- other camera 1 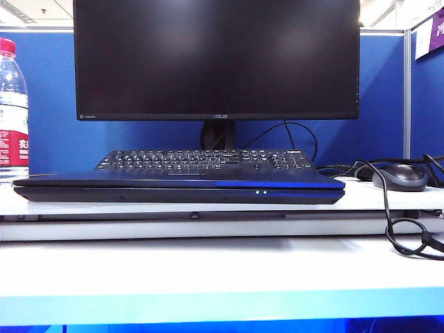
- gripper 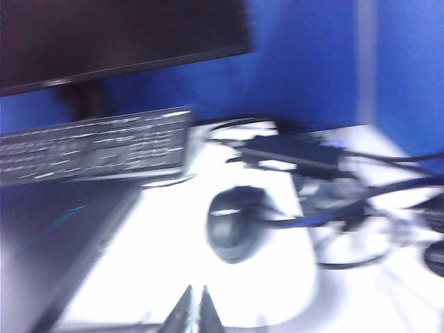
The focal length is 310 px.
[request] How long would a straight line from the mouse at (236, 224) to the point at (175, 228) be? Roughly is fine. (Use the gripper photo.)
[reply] Straight-line distance, the mouse at (236, 224) to the point at (175, 228): 84 mm.
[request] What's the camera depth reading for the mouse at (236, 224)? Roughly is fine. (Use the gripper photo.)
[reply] Relative to the camera, the mouse at (236, 224) sits at a depth of 265 mm.
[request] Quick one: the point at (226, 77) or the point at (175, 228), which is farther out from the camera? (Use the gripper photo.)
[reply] From the camera's viewpoint, the farther of the point at (175, 228) and the point at (226, 77) is the point at (226, 77).
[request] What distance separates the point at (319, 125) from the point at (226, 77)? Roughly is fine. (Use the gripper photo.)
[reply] As the crow flies, the point at (319, 125) to the point at (226, 77) is 211 mm.
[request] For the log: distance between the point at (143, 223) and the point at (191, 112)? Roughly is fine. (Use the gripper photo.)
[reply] The point at (143, 223) and the point at (191, 112) sit about 223 mm from each other.
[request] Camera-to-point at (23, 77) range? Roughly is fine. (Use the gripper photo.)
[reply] The point at (23, 77) lies at roughly 490 mm from the camera.
